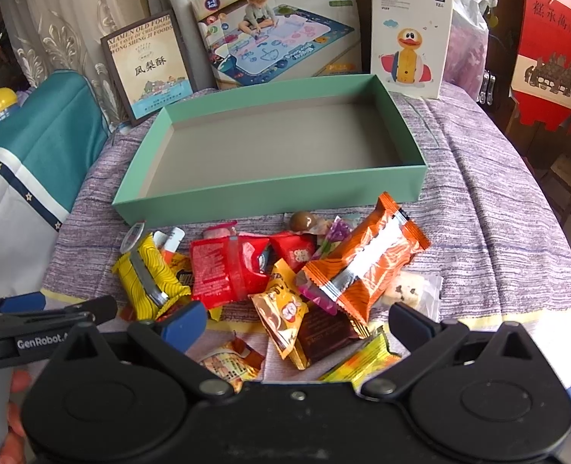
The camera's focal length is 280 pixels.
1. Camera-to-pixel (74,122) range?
0.450 metres from the camera.
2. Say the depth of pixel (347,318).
I'd say 0.232 metres.
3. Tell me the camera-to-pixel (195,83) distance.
The depth is 0.550 metres.
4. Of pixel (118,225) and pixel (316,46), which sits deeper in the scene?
Pixel (316,46) is the farther one.
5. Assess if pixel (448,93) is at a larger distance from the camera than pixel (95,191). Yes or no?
yes
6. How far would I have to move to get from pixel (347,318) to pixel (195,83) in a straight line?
Approximately 0.575 metres.
